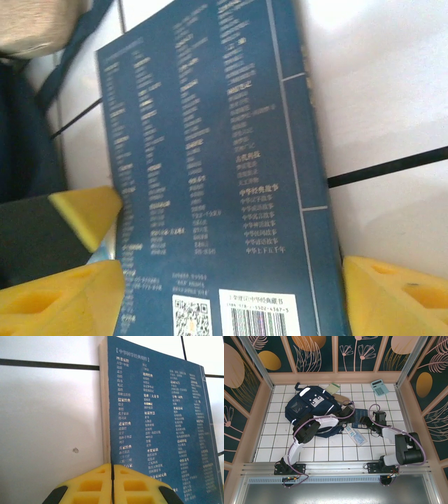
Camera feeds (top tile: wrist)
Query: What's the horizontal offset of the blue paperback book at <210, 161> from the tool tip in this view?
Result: Left 0.8cm.
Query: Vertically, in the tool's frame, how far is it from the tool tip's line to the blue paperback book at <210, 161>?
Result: Up 2.1cm.
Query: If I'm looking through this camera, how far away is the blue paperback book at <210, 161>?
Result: 12.4cm.
